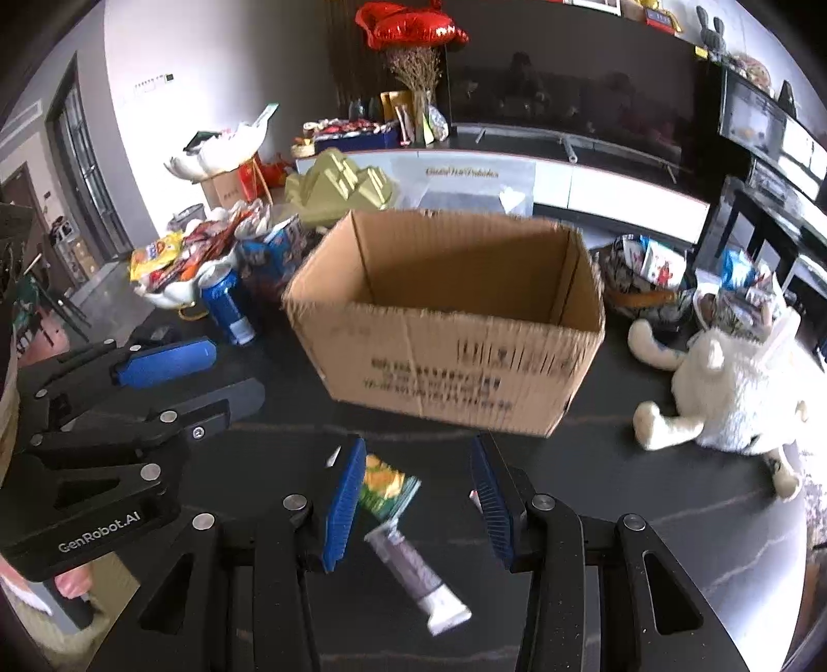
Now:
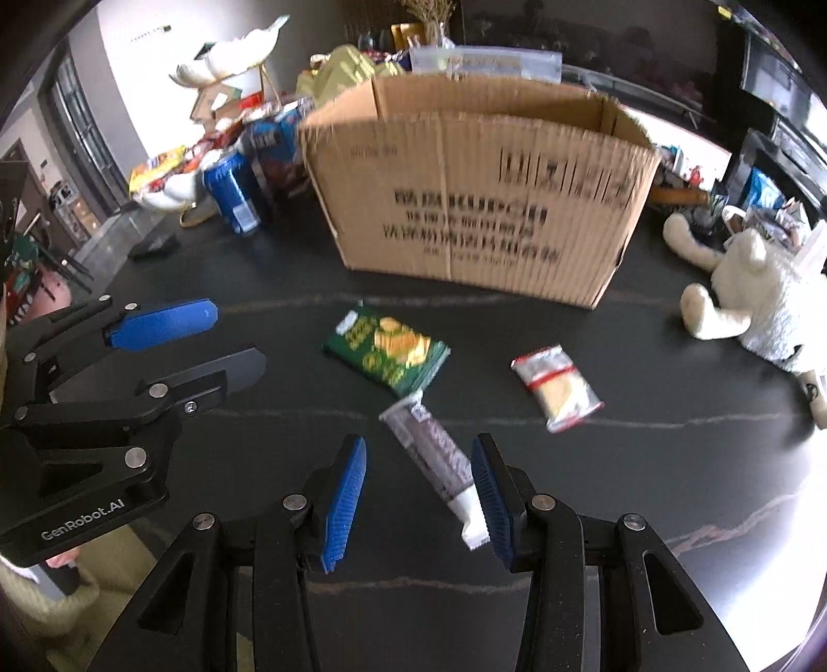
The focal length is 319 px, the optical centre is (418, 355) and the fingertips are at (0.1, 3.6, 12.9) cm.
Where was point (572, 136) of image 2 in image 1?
[520, 330]
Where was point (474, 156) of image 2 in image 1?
[436, 343]
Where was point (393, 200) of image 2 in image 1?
[370, 364]
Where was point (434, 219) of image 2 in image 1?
[406, 380]
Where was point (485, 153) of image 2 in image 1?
[445, 342]
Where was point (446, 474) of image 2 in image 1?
[415, 583]
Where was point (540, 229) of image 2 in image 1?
[495, 391]
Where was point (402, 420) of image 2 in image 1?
[381, 542]
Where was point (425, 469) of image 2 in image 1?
[399, 578]
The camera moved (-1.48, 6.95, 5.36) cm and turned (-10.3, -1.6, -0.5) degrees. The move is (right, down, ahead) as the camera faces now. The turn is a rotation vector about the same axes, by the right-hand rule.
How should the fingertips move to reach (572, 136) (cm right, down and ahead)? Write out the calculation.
Match in image 1: (520, 330)
Lens distortion: too large to triangulate
Depth by eye ≈ 12.5 cm
Right of the camera ≈ 8.2 cm
Down from the camera ≈ -11.7 cm
From the fingertips = (right, down, depth) - fingertips = (8.2, -11.7, 12.5) - (0.1, 3.6, 12.9) = (8.1, -15.3, -0.4) cm
Would the fingertips close on that exact spot? no
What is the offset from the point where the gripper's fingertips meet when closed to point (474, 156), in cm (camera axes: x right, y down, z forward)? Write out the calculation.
Match in image 1: (436, 343)
Lens distortion: too large to triangulate
Depth by eye ≈ 15.8 cm
Right of the camera ≈ 3.3 cm
Down from the camera ≈ -11.6 cm
From the fingertips = (right, down, depth) - fingertips = (3.3, -11.6, 15.8) - (0.1, 3.6, 12.9) = (3.2, -15.2, 2.9) cm
Would the fingertips close on that exact spot? no
